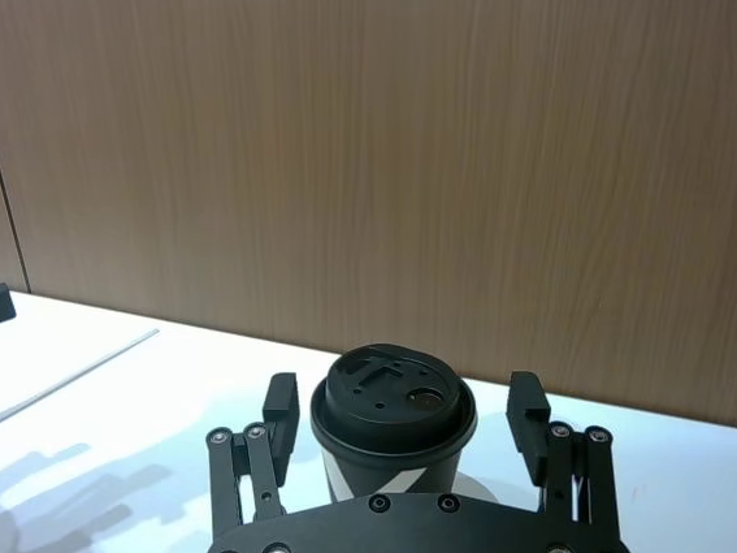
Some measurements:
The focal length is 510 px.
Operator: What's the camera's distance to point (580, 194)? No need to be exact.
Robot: Depth: 39cm.
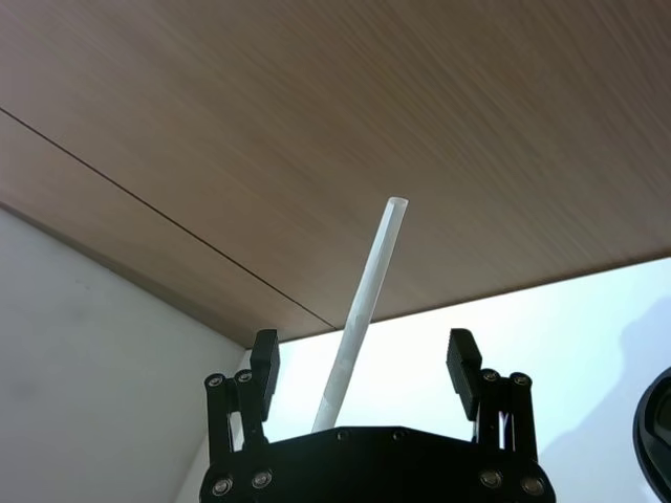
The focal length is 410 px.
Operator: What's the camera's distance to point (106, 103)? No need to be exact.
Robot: Depth: 42cm.
